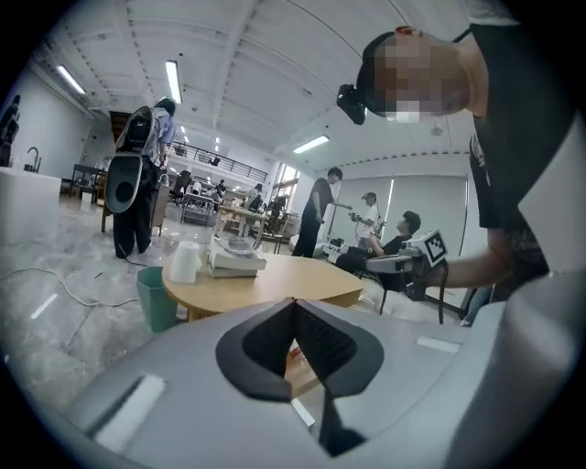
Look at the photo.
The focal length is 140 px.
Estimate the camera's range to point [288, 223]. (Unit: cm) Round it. It's roughly 547 centimetres from the lens.
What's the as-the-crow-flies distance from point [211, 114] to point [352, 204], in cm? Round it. The distance is about 468 centimetres.
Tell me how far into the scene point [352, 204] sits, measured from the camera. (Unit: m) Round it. About 3.98 metres.
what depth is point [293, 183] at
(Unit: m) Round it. It's about 5.64 metres away.
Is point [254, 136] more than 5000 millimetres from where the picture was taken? No.
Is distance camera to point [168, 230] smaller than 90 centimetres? No.
